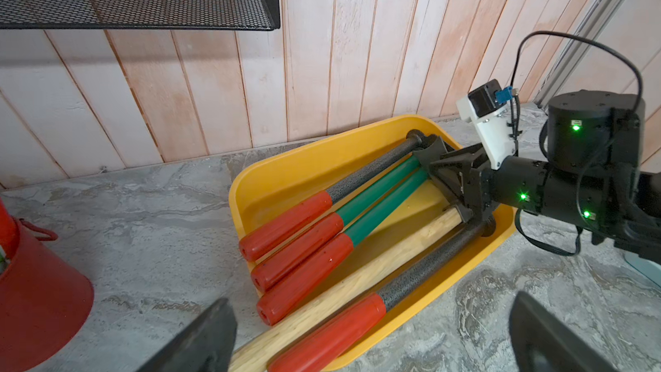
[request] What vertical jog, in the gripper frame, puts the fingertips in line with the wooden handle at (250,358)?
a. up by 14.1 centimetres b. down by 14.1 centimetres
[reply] b. down by 14.1 centimetres
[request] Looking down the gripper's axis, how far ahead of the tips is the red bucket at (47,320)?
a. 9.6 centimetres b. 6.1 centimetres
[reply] a. 9.6 centimetres
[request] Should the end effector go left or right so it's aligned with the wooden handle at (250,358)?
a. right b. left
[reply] b. left
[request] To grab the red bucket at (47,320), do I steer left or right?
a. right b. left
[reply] b. left
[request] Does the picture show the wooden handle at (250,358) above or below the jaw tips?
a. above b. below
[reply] b. below
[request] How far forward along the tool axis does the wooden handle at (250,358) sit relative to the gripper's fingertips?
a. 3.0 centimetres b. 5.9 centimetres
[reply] b. 5.9 centimetres
